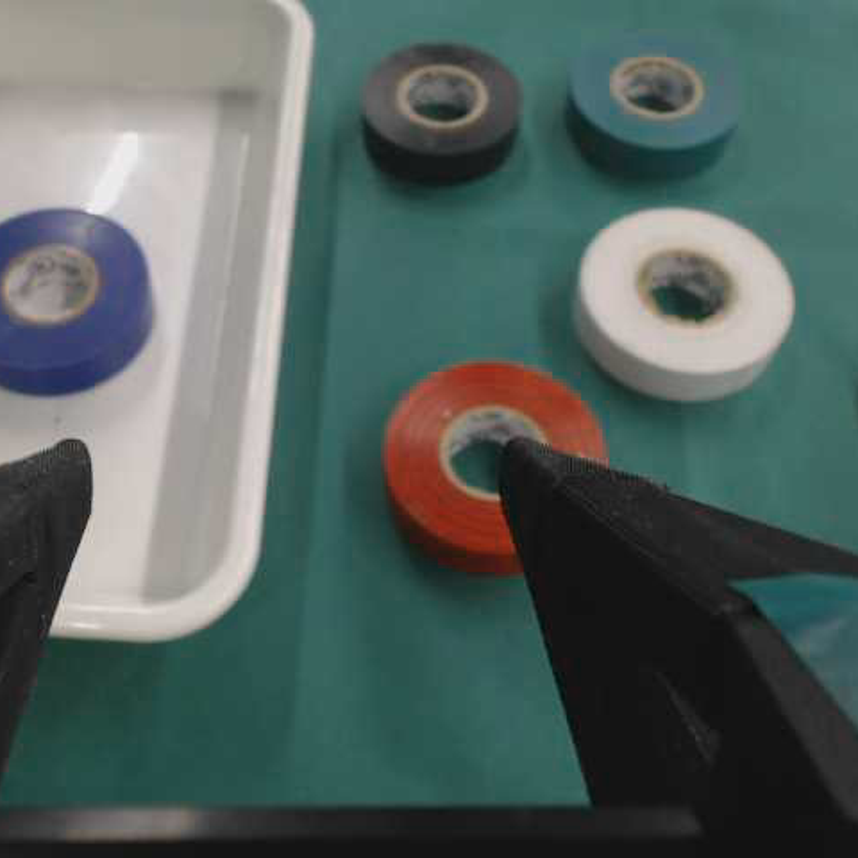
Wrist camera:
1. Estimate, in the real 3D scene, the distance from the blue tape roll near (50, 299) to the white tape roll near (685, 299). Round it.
24 cm
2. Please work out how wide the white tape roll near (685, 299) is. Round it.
8 cm
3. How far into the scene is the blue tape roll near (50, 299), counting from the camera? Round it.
44 cm
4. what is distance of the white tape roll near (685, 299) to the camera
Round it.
43 cm
